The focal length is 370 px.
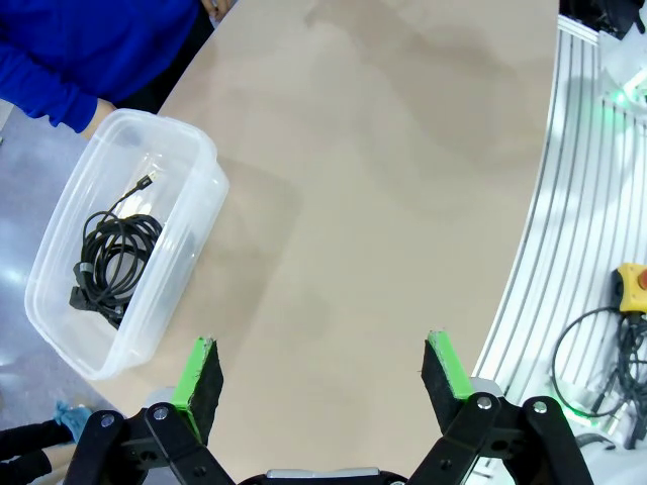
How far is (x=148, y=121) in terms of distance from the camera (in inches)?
16.49

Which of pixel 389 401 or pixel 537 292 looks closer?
pixel 389 401

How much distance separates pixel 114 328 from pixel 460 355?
1.550 ft

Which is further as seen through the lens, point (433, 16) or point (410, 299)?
point (433, 16)

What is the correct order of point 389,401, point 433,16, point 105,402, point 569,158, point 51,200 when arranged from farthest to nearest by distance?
point 51,200
point 105,402
point 569,158
point 433,16
point 389,401

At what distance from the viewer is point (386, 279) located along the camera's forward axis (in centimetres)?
43.9

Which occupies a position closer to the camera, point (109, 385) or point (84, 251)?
point (84, 251)

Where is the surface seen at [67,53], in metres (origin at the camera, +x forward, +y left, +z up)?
(0.485, 0.470, 0.362)

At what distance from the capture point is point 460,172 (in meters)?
0.451

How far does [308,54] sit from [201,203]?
0.307 m

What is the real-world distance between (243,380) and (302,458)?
0.126 m

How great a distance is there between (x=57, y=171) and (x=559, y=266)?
2.434 metres

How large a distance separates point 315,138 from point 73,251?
39.8 centimetres

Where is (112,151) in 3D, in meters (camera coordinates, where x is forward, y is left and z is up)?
(0.463, 0.308, 0.145)

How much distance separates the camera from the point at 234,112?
532mm

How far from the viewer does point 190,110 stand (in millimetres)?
550

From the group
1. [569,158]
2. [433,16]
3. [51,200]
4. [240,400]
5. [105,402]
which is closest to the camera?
[240,400]

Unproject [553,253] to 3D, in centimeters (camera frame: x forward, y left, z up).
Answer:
(54.2, -39.6, -0.6)

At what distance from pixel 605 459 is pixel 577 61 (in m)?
0.783

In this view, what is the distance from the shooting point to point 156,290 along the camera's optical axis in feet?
1.254

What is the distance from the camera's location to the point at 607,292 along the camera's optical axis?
0.508m

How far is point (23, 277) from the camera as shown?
1680mm

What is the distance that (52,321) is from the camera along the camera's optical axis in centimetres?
41.2
